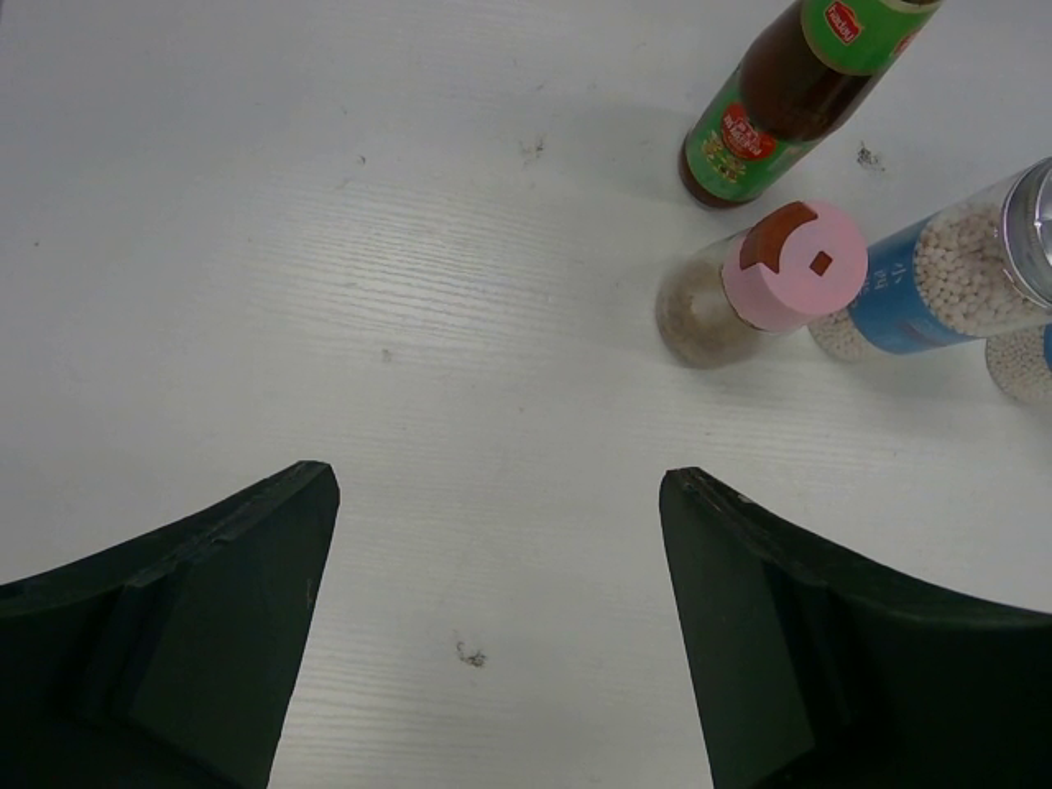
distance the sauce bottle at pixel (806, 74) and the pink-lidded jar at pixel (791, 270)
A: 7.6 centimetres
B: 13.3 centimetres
A

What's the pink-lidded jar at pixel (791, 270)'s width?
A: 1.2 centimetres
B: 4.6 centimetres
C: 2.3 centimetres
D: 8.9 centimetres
B

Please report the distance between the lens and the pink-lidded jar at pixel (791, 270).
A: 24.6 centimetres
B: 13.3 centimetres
A

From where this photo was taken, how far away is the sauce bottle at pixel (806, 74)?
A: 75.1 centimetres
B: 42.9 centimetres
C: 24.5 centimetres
C

